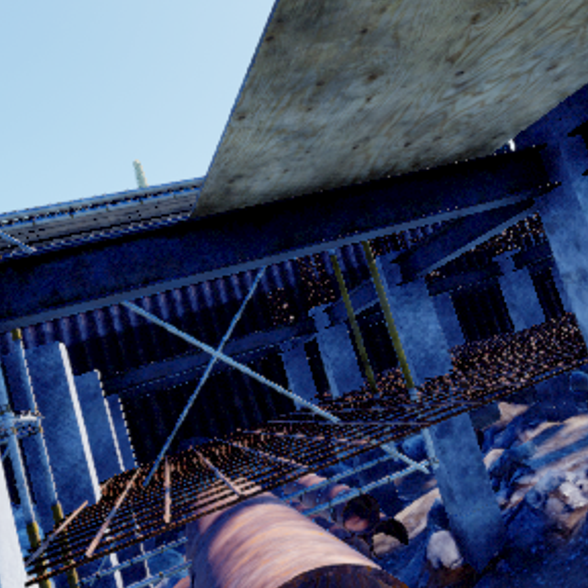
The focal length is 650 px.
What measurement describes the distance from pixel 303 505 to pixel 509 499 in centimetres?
596

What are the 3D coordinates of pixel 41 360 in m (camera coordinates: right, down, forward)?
(-2.97, 0.75, 9.01)

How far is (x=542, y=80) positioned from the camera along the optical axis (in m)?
3.64

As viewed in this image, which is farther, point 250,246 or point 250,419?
point 250,419

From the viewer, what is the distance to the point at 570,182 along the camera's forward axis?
5.04 metres

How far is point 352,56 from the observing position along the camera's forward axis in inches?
108

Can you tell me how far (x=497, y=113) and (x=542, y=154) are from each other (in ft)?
4.98

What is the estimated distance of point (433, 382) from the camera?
8.89 m

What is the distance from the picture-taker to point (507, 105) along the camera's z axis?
3926mm

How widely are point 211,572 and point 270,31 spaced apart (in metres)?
4.46

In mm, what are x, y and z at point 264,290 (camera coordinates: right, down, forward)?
(-837, -218, 24608)

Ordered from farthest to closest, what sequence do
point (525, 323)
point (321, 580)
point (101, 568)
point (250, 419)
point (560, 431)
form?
point (250, 419) > point (525, 323) > point (560, 431) > point (101, 568) > point (321, 580)

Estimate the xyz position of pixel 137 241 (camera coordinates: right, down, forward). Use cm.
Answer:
(-99, -38, 467)

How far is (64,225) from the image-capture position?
27.5ft

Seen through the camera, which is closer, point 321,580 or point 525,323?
point 321,580

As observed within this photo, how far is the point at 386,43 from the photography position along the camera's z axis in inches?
107

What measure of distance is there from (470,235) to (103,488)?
7.01 m

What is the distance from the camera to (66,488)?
8.81m

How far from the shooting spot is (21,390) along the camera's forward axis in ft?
29.3

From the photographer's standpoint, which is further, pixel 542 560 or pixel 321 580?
pixel 542 560

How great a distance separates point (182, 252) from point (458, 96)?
7.15ft

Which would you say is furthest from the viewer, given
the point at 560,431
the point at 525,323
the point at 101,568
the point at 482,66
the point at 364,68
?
the point at 525,323

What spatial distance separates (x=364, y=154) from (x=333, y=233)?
87cm
